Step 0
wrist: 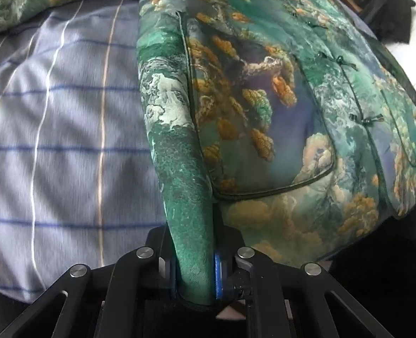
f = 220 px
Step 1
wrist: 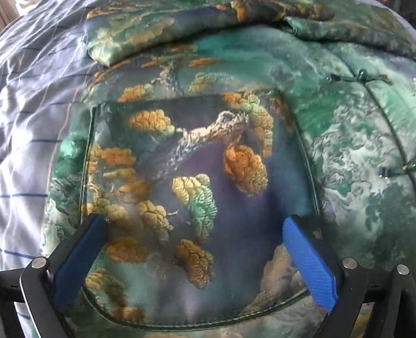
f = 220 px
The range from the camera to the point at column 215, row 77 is 154mm.
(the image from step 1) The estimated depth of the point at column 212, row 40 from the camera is 194mm.
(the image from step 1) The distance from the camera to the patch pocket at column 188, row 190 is 115mm.
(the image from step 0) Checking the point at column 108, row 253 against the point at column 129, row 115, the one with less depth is the point at column 108, row 253.
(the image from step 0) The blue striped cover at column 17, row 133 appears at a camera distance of 112mm.
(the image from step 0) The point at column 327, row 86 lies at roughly 206mm from the camera.
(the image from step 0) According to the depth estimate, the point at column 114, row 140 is 138mm from the camera.
